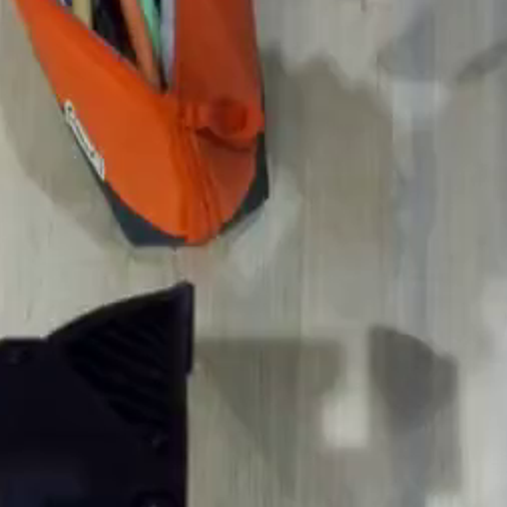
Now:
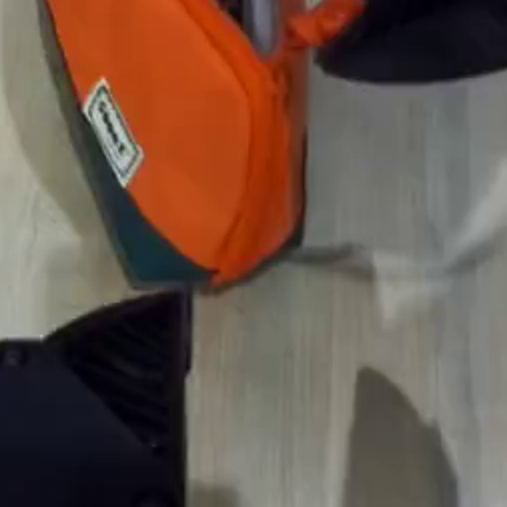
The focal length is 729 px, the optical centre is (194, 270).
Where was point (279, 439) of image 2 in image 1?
[259, 356]
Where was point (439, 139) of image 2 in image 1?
[406, 77]
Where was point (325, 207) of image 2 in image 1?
[297, 155]
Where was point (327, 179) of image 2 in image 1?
[299, 129]
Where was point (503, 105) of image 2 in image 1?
[471, 34]
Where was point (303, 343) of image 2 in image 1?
[278, 277]
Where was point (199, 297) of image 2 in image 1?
[190, 246]
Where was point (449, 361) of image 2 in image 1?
[407, 281]
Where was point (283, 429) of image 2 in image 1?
[262, 348]
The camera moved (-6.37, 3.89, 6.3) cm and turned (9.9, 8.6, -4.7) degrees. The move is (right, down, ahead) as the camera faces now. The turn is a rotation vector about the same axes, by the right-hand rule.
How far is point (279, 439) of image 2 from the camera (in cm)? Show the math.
Match in image 1: (259, 356)
Lens distortion: small
Corrected for the turn = (259, 356) rotated by (-9.9, -8.6, 4.7) degrees = (137, 488)
Disparity in x = 137 − 279 = -142 px
Pixels from centre = 137 − 194 = -57 px
Depth = (focal length × move right − pixels from centre × move ahead) ÷ disparity = (729 × (-6.37) − (-57) × 6.3) ÷ (-142) = (-4643.73 − (-359.1)) ÷ (-142) = -4284.63 ÷ (-142) = 30.2 cm
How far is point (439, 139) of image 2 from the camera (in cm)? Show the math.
Match in image 1: (406, 77)
Lens distortion: small
Corrected for the turn = (406, 77) rotated by (-9.9, -8.6, 4.7) degrees = (296, 224)
Disparity in x = 296 − 439 = -143 px
Pixels from centre = 296 − 194 = 102 px
Depth = (focal length × move right − pixels from centre × move ahead) ÷ disparity = (729 × (-6.37) − 102 × 6.3) ÷ (-143) = (-4643.73 − 642.6) ÷ (-143) = -5286.33 ÷ (-143) = 37.0 cm
